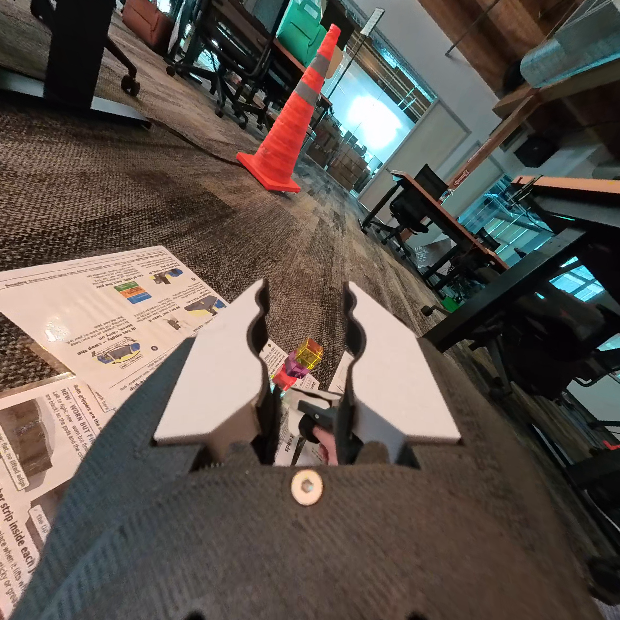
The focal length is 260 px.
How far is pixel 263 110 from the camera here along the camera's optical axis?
2940 mm

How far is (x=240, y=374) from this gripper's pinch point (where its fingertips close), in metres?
0.084

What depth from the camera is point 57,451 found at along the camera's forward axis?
23.9cm

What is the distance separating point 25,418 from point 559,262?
108.1cm

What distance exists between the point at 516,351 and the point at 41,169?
6.478 feet

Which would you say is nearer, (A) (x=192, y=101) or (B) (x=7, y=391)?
(B) (x=7, y=391)

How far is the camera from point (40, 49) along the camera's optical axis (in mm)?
819

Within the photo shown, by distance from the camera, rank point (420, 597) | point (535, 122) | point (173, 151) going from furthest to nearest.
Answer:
1. point (535, 122)
2. point (173, 151)
3. point (420, 597)

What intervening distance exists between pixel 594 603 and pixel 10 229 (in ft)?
1.889

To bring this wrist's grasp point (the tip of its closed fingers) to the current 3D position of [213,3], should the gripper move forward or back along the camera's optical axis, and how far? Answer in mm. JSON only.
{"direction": "forward", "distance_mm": 1651}

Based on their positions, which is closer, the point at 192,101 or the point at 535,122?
the point at 192,101

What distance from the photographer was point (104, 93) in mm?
909

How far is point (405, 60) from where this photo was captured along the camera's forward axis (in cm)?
488.0

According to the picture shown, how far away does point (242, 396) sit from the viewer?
72mm

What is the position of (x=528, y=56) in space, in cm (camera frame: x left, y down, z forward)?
(-273.3, -317.3, 325.0)

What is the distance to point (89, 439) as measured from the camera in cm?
26.0

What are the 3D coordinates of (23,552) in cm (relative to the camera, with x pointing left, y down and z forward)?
(21.2, 17.9, 19.3)

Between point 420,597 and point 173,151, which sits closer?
point 420,597

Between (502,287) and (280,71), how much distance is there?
118.99 inches

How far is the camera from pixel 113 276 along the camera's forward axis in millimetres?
409

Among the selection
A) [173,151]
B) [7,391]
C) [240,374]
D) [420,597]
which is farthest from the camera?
[173,151]

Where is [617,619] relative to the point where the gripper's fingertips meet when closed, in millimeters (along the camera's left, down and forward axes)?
(-761, 783, 492)

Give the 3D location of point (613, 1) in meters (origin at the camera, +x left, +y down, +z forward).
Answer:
(-2.487, -2.527, 2.130)

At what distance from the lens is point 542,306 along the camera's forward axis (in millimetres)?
1231

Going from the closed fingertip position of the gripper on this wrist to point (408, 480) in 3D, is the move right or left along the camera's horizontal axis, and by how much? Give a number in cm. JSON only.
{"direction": "right", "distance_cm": 1.9}

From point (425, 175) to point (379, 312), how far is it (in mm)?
3881

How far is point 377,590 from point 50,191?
0.661 m
